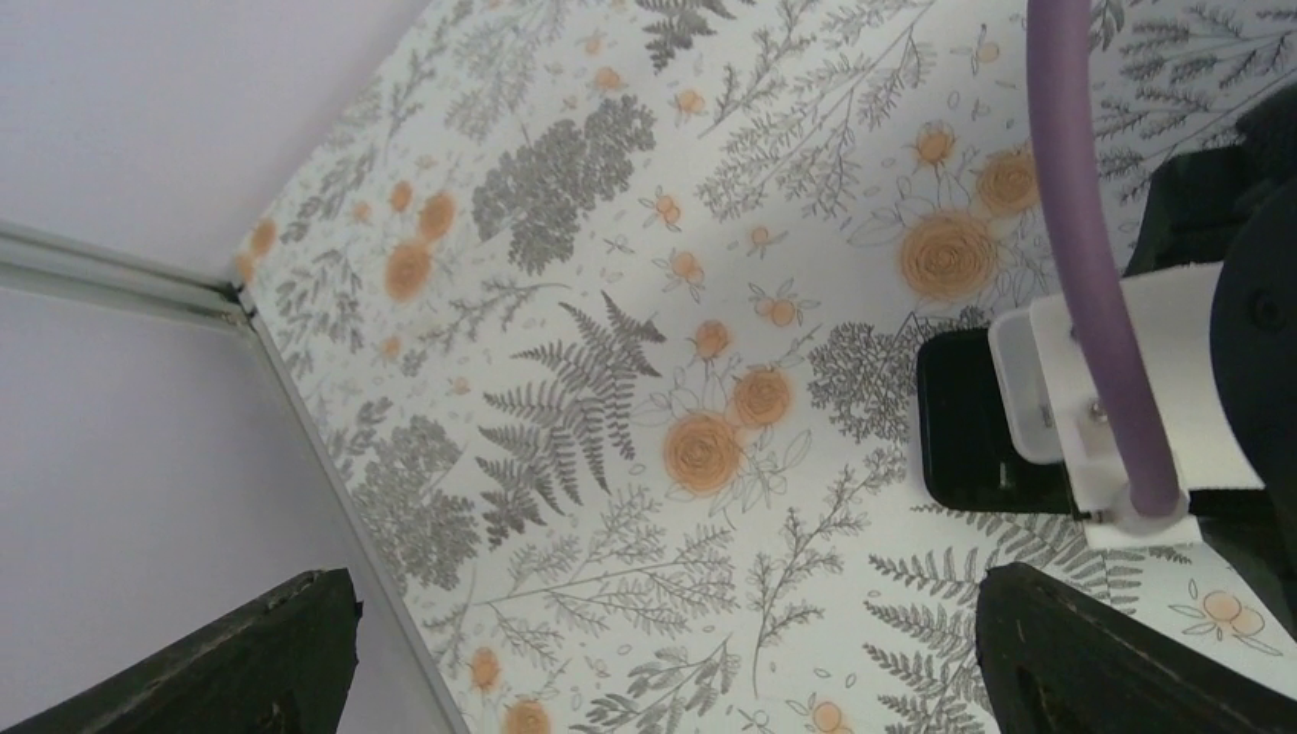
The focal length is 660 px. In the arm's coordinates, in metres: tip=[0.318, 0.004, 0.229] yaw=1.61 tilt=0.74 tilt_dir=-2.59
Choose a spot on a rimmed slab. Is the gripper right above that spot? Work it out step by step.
Rimmed slab: pixel (971, 444)
Spot straight below the gripper: (873, 530)
Offset right in the picture ≈ 0.042 m
Offset up in the picture ≈ 0.034 m
Picture right, in the arm's axes = (cos(yaw), sin(yaw)) = (cos(1.61), sin(1.61)) = (-0.039, 0.999)
Picture up, in the arm's axes = (-sin(yaw), cos(yaw)) = (-0.999, -0.039)
Move = offset right * picture right + offset up * picture up = 0.042 * (-0.039, 0.999) + 0.034 * (-0.999, -0.039) = (-0.036, 0.041) m
Goal = tip + move = (0.318, 0.004) + (-0.036, 0.041) = (0.282, 0.045) m
Distance to move = sqrt((-0.036)^2 + 0.041^2) = 0.055 m
Lined up (within 0.02 m)? 0.055 >= 0.02, so no
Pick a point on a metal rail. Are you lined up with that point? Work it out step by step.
Metal rail: pixel (349, 508)
Spot straight below the gripper: (873, 530)
Offset right in the picture ≈ -0.333 m
Offset up in the picture ≈ 0.008 m
Picture right, in the arm's axes = (cos(yaw), sin(yaw)) = (cos(1.61), sin(1.61)) = (-0.039, 0.999)
Picture up, in the arm's axes = (-sin(yaw), cos(yaw)) = (-0.999, -0.039)
Move = offset right * picture right + offset up * picture up = -0.333 * (-0.039, 0.999) + 0.008 * (-0.999, -0.039) = (0.005, -0.333) m
Goal = tip + move = (0.318, 0.004) + (0.005, -0.333) = (0.323, -0.329) m
Distance to move = sqrt(0.005^2 + (-0.333)^2) = 0.333 m
Lined up (within 0.02 m)? 0.333 >= 0.02, so no
